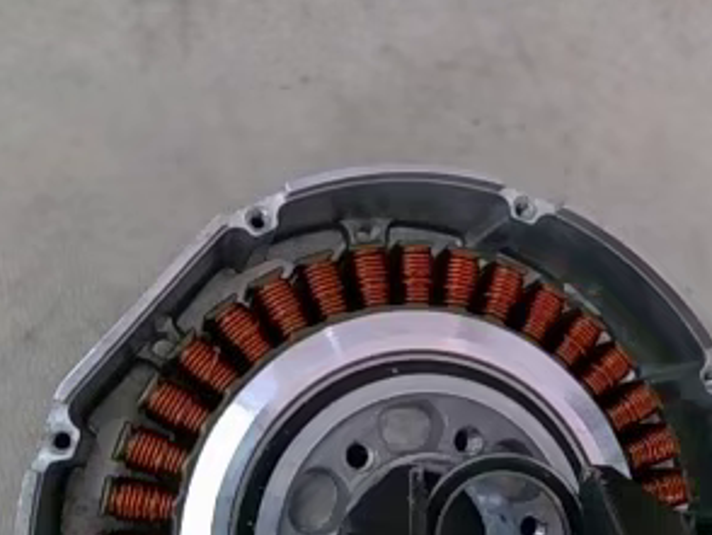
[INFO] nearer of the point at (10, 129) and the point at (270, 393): The point at (270, 393)
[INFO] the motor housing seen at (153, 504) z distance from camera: 104 mm
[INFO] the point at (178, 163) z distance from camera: 148 mm
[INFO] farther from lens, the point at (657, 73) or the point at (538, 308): The point at (657, 73)
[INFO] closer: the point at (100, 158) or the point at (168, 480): The point at (168, 480)
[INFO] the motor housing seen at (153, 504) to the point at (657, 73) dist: 129 mm
